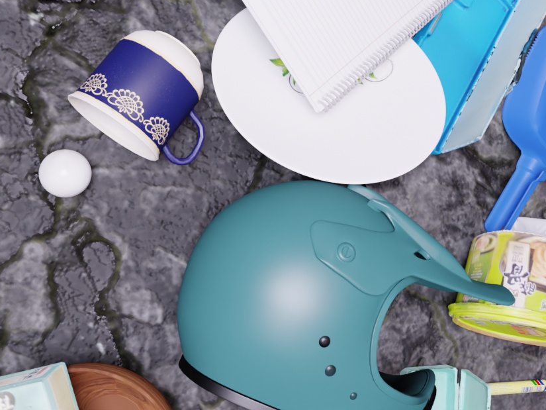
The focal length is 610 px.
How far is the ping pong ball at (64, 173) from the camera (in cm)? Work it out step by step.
Edges: (38, 173), (91, 173)
Actual span ≈ 4.5 cm
Apparent span = 91 - 38 = 53 px
Distance = focal length · actual span / apparent span = 610 · 4.5 / 53 = 51.8 cm
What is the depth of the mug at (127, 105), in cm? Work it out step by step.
Edges: (101, 61), (199, 152)
Actual span ≈ 11.5 cm
Apparent span = √((199 - 101)² + (152 - 61)²) = 134 px
Distance = focal length · actual span / apparent span = 610 · 11.5 / 134 = 52.4 cm
